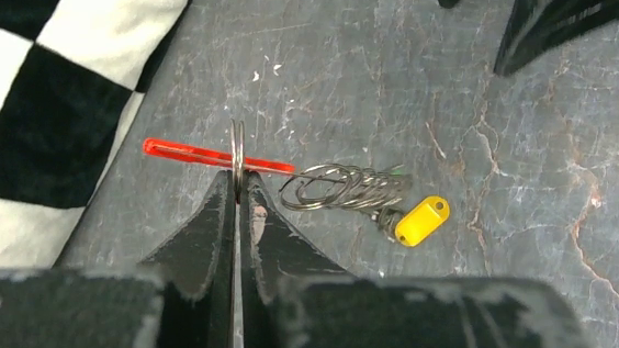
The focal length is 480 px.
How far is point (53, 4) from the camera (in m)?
0.457
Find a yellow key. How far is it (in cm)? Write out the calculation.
Position in the image: (423, 221)
Edges: (399, 240), (445, 201)
Size in pixels = sqrt((445 - 399)^2 + (240 - 201)^2) = 60 px
Real size: about 4.8 cm
Distance = focal length * real size / size in pixels = 480 * 4.8 / 60 = 38.4 cm
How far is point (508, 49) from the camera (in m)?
0.275
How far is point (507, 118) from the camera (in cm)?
37.2
